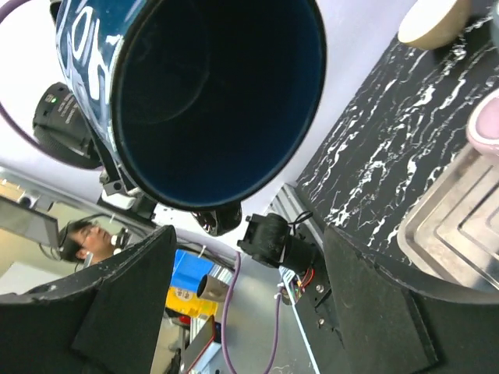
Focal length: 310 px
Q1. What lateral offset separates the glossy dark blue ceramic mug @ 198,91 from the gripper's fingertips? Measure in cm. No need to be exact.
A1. Left: 3 centimetres.

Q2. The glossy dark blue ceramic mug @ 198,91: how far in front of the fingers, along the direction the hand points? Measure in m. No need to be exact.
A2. Approx. 0.07 metres.

